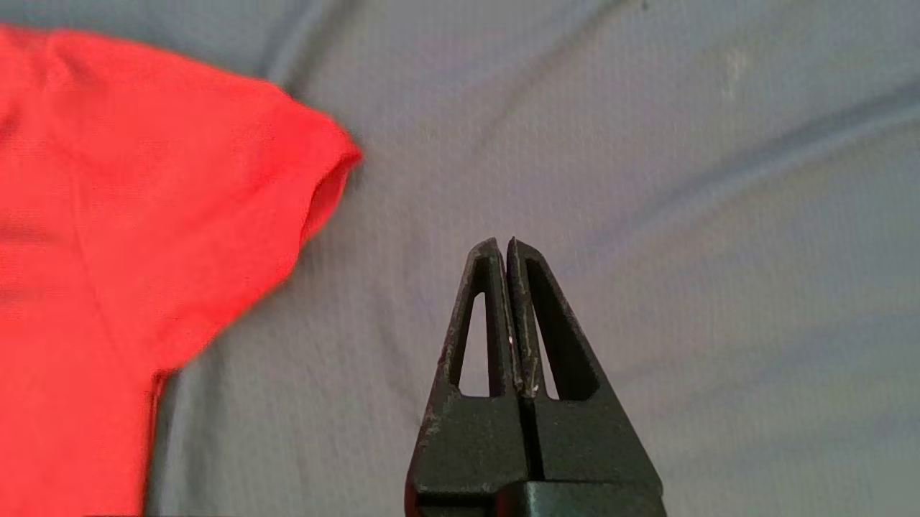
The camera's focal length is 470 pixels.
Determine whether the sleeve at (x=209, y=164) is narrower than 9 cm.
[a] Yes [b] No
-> b
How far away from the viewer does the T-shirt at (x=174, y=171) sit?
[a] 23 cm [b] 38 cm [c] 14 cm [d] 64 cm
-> a
